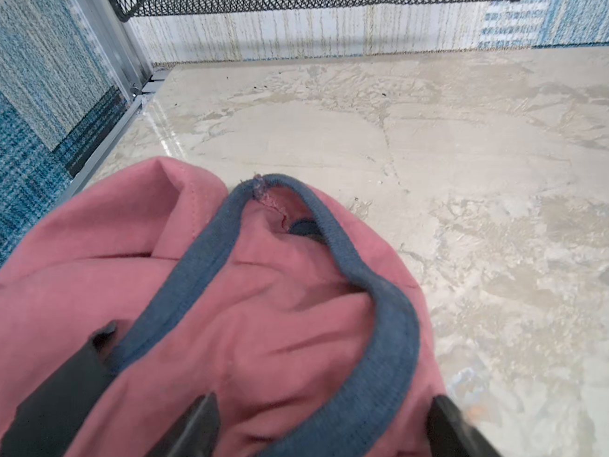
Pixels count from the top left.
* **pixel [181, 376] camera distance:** 103 mm.
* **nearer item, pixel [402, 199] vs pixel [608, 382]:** Pixel [608, 382].
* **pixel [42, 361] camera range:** 115 mm.
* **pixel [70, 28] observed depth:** 366 mm.
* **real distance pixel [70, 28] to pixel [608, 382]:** 539 mm.
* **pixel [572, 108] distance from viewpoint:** 268 mm.
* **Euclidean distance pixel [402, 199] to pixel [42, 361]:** 209 mm.
